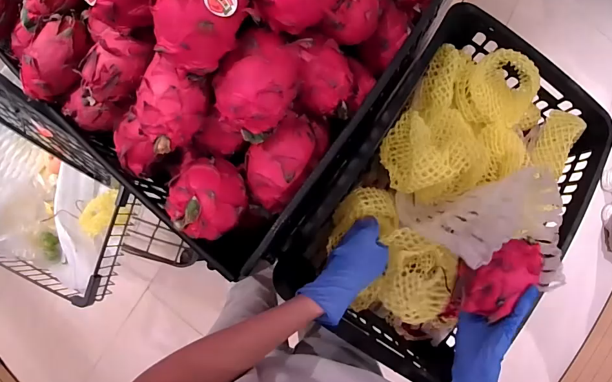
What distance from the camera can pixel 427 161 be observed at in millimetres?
479

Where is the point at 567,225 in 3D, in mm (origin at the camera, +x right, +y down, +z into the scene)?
(384, 61, 491)

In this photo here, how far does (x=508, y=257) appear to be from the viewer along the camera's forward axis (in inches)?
15.96

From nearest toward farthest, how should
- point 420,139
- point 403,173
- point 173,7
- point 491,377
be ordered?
point 173,7, point 491,377, point 420,139, point 403,173

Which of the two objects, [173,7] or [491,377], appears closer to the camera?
[173,7]

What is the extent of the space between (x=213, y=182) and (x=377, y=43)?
0.27 metres

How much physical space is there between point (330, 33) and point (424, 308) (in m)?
0.35

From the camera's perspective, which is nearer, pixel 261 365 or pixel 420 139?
pixel 261 365

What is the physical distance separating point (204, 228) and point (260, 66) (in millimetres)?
162

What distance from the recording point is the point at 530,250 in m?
0.41

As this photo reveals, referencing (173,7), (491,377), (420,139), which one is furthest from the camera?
(420,139)

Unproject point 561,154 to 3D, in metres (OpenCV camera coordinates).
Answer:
(0.383, -0.042, 0.504)

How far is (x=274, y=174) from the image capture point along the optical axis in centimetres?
40.1

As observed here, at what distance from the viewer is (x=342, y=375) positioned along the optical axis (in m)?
0.39

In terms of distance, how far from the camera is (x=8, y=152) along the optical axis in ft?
2.39

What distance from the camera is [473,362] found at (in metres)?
0.41

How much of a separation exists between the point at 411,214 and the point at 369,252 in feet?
0.52

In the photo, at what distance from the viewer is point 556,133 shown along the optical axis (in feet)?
1.69

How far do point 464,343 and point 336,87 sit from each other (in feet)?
1.10

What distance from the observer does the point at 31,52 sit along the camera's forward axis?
1.218 feet

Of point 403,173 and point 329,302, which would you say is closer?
point 329,302

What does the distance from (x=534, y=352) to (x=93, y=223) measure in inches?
68.24

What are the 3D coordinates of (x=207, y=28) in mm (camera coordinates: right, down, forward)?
(-78, -129, 290)
